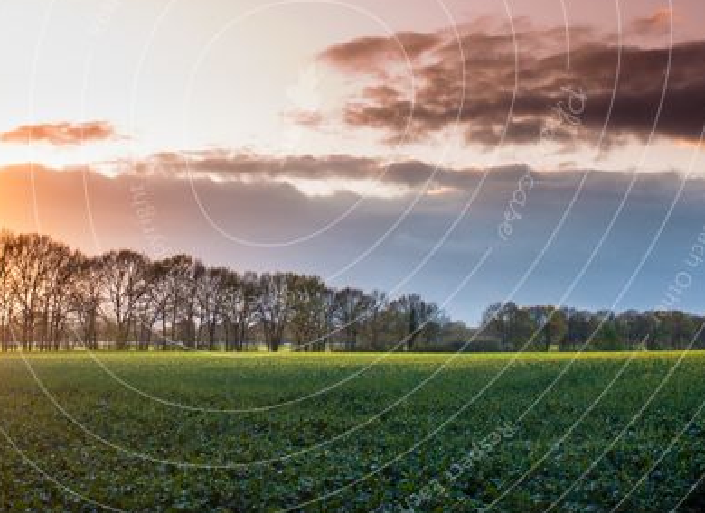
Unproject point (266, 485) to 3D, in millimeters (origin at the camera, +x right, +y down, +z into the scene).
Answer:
(-1431, 3735, 17006)

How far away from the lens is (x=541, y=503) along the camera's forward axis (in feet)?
51.9

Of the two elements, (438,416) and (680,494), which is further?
(438,416)

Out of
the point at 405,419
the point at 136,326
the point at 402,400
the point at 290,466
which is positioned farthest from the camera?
the point at 136,326

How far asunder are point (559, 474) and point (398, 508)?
359 cm

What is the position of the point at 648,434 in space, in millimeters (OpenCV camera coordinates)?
(6216, 3718, 22212)

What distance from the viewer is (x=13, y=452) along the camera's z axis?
69.3ft

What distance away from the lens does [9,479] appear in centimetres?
1828

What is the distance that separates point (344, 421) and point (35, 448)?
767cm

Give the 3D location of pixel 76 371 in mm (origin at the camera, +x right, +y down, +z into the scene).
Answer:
(-11794, 4876, 43287)

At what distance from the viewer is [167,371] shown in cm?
4416

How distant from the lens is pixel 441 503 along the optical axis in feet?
52.0

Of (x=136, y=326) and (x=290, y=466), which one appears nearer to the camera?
(x=290, y=466)

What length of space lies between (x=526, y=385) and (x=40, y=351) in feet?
117

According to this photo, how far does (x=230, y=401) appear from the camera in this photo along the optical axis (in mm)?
30700

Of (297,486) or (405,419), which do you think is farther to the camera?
(405,419)

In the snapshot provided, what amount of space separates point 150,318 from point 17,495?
107 ft

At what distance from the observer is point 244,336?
5990 centimetres

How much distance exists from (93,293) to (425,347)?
27858 mm

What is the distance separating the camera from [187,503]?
16.0 m

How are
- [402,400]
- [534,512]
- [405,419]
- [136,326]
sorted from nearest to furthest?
[534,512]
[405,419]
[402,400]
[136,326]

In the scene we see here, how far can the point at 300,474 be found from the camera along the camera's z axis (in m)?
17.9

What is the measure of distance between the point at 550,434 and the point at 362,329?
46.0 metres
